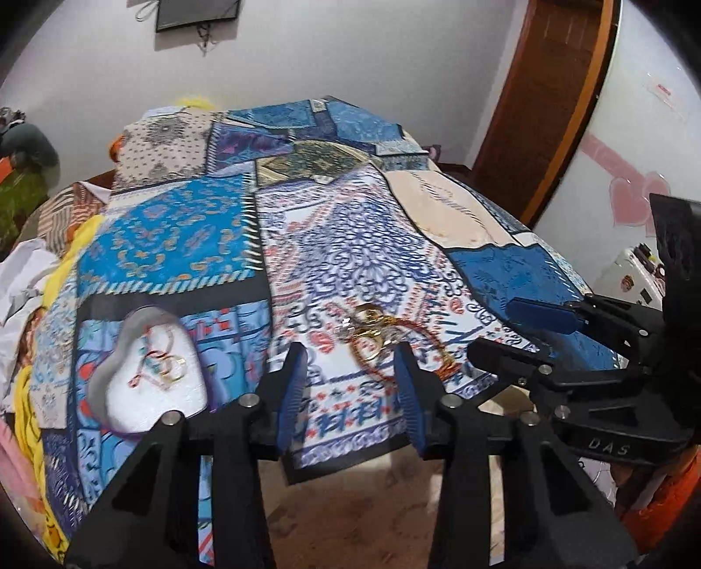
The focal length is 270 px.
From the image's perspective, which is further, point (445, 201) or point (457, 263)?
point (445, 201)

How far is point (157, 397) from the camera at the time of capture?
126 millimetres

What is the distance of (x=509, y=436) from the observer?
0.204ft

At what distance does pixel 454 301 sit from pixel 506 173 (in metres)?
1.957

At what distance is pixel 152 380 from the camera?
5.22 inches

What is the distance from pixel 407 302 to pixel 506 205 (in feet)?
6.331

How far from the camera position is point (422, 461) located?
105 mm

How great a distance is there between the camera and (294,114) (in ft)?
2.231

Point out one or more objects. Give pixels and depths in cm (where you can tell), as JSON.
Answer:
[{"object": "red cord", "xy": [160, 363]}, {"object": "bed", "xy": [438, 210], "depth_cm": 33.4}]

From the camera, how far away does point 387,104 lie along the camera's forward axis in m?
1.428

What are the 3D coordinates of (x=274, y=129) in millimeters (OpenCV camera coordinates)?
(-204, -402, 608)

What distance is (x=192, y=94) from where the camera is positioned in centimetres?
92.6

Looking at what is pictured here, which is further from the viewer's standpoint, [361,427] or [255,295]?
[255,295]

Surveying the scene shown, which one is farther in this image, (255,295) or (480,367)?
(255,295)

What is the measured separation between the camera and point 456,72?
1.346 meters

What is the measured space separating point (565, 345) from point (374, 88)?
1.675m

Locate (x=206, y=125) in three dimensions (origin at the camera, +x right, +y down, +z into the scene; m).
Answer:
(-0.333, -0.359, 0.475)

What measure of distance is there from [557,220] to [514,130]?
0.978 meters
